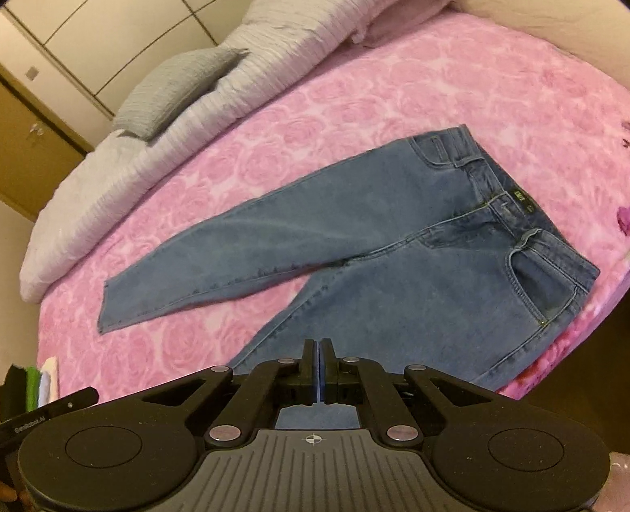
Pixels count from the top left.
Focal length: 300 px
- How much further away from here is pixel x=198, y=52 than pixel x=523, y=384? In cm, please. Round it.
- 45 cm
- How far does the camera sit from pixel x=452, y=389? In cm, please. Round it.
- 7 cm
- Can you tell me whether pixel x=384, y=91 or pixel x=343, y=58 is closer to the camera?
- pixel x=384, y=91
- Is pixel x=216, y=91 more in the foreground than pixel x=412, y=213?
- no
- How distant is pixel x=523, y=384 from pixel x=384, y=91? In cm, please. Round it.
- 63 cm
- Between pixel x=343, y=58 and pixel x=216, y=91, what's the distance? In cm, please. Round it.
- 36 cm
